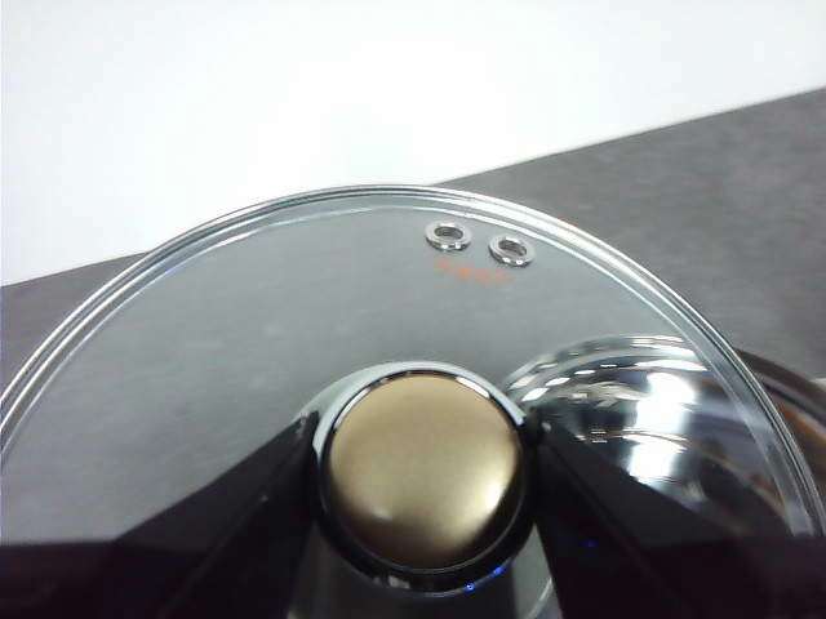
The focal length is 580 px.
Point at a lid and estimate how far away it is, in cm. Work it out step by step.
Pixel: (196, 355)
Edge pixels: (24, 367), (738, 359)
Apparent size = √((738 - 24)² + (367 - 359)²) = 714 px
Real size ≈ 20.3 cm
Depth = focal length · real size / apparent size = 580 · 20.3 / 714 = 16.5 cm
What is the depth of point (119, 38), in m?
0.60
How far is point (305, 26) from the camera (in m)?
0.63
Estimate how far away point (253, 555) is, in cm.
8.8
